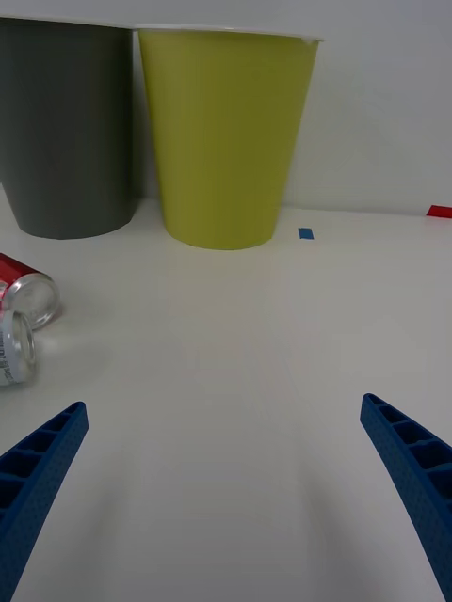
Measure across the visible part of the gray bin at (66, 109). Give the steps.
True size ≈ 22.7 cm
Edge pixels: (66, 23), (66, 238)
Size in pixels = 238 - 23 = 215 px
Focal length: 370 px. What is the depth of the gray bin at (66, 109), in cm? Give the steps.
Distance = focal length × true size / size in pixels = 370 × 22.7 / 215 = 39.1 cm
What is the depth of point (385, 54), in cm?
48.7
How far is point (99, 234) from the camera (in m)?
0.487
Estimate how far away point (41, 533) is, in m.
0.192
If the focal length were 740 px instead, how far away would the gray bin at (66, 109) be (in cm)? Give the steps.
Distance = focal length × true size / size in pixels = 740 × 22.7 / 215 = 78.1 cm
